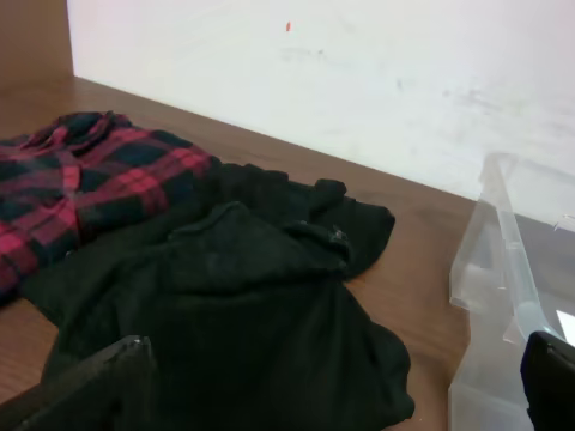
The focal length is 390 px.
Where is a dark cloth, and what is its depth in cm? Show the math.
Location: (213, 279)
Endpoints: (26, 298), (352, 298)
Size in pixels = 352 - 26 = 326 px
True size ≈ 22.4 cm
Distance from the camera = focal length · true size / size in pixels = 390 · 22.4 / 326 = 26.8 cm
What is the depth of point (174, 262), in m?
0.26
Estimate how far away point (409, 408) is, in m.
0.24
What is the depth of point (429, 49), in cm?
52.5
